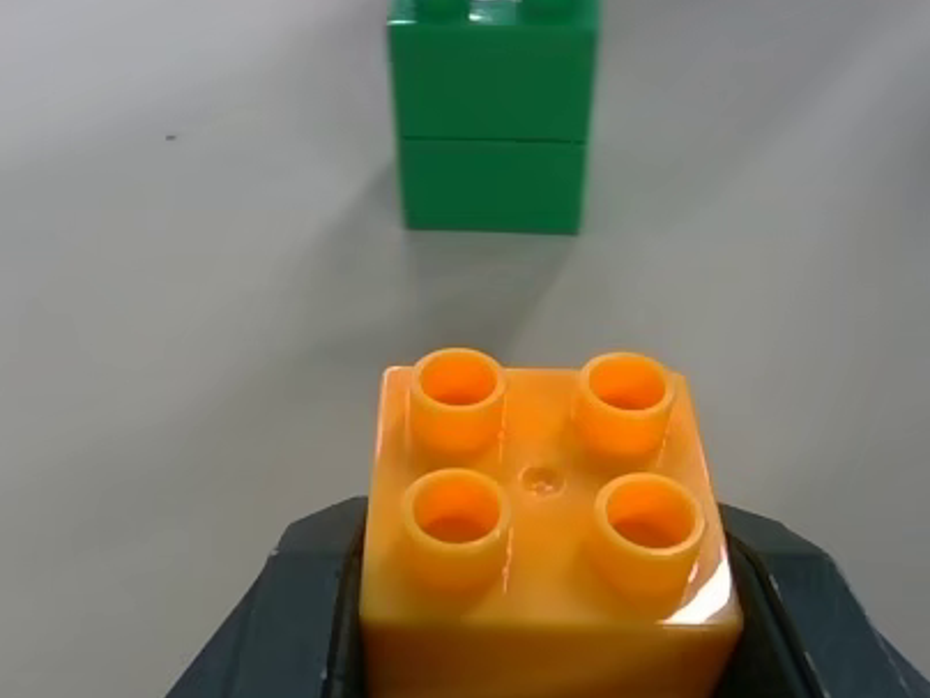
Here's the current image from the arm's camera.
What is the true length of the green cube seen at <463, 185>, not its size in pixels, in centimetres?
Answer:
It measures roughly 3 centimetres.
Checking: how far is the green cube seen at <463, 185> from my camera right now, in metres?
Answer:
0.15 metres.
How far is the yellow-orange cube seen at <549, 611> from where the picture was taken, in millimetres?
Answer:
Its depth is about 73 millimetres.
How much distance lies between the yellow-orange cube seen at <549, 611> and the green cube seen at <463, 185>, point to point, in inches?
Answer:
Roughly 4 inches.
